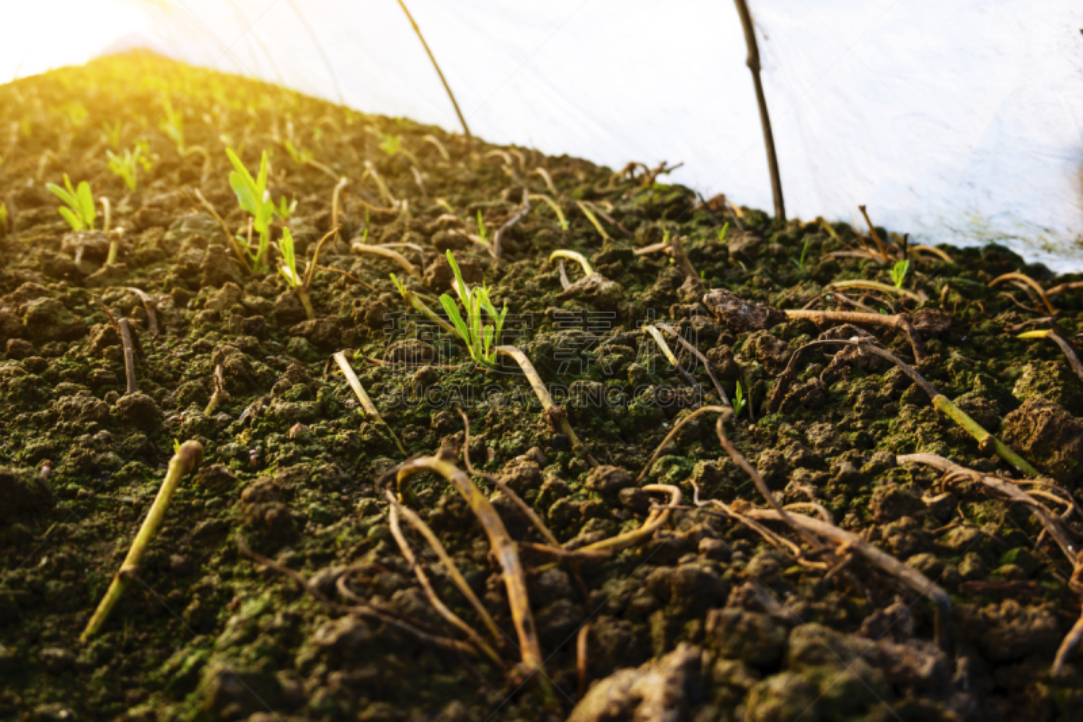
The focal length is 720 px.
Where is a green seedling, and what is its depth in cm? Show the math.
Location: (253, 205)
Endpoints: (232, 149), (266, 271)
Size in the image = sqrt((266 - 232)^2 + (271 - 149)^2) = 127 px
Real size ≈ 8.2 cm
Depth = focal length * real size / size in the image = 720 * 8.2 / 127 = 46.5 cm
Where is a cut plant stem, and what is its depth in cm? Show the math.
Location: (926, 388)
Endpoints: (799, 350), (1037, 472)
Size in the image = sqrt((1037 - 799)^2 + (472 - 350)^2) = 267 px
Real size ≈ 11.8 cm
Depth = focal length * real size / size in the image = 720 * 11.8 / 267 = 31.8 cm
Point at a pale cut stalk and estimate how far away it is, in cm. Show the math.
Location: (498, 551)
Endpoints: (433, 457), (550, 695)
Size in the image = sqrt((550 - 433)^2 + (695 - 457)^2) = 265 px
Real size ≈ 8.9 cm
Depth = focal length * real size / size in the image = 720 * 8.9 / 265 = 24.2 cm
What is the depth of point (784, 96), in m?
0.544
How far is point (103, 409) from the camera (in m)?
0.342
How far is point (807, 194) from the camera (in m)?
0.578
